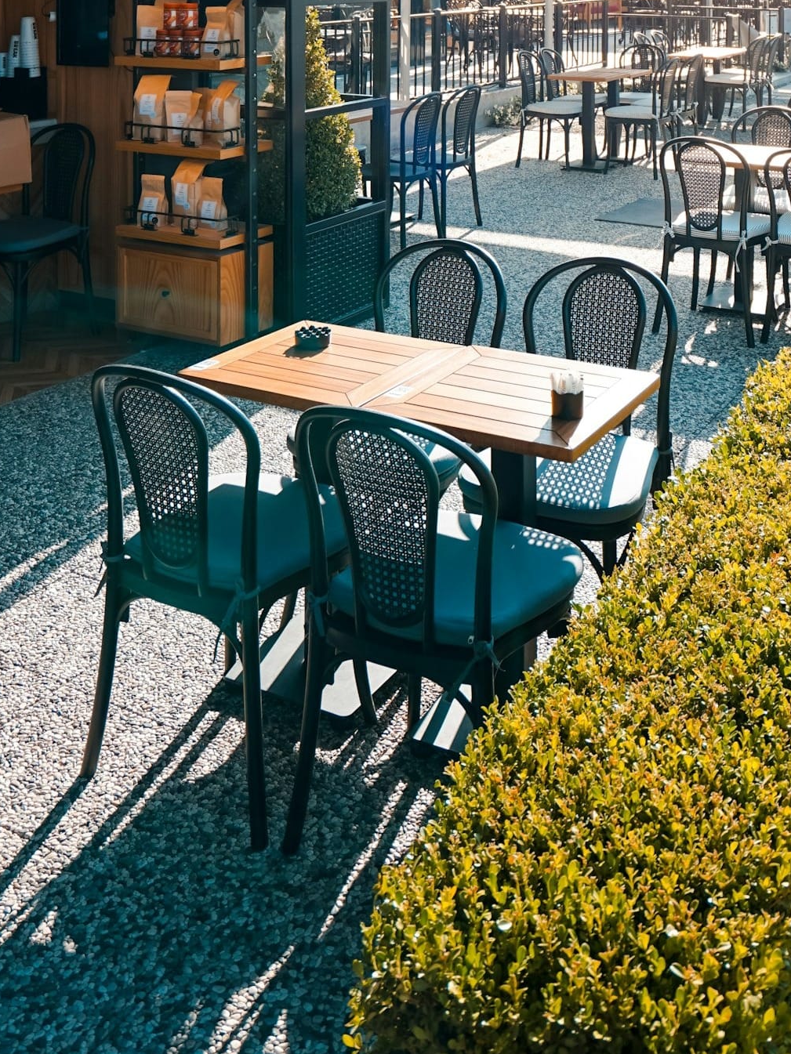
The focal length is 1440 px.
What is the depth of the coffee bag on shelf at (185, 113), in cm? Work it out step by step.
Opposite edges: (183, 89), (183, 144)
Actual size ≈ 28.2 cm
Size in the image = 144 − 89 = 55 px
Distance from the camera = focal length × actual size / size in the image = 1440 × 28.2 / 55 = 738.3 cm
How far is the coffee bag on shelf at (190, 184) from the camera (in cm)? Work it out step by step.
Opposite edges: (189, 159), (182, 216)
Actual size ≈ 29.8 cm
Size in the image = √((189 − 182)² + (216 − 159)²) = 57 px
Distance from the camera = focal length × actual size / size in the image = 1440 × 29.8 / 57 = 752.8 cm
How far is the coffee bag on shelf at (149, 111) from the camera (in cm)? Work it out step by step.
Opposite edges: (153, 74), (147, 140)
Actual size ≈ 34.4 cm
Size in the image = √((153 − 147)² + (140 − 74)²) = 66 px
Distance from the camera = focal length × actual size / size in the image = 1440 × 34.4 / 66 = 750.5 cm
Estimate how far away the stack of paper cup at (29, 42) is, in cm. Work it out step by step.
Opposite edges: (29, 15), (30, 77)
Actual size ≈ 33.7 cm
Size in the image = √((30 − 29)² + (77 − 15)²) = 62 px
Distance from the camera = focal length × actual size / size in the image = 1440 × 33.7 / 62 = 782.7 cm
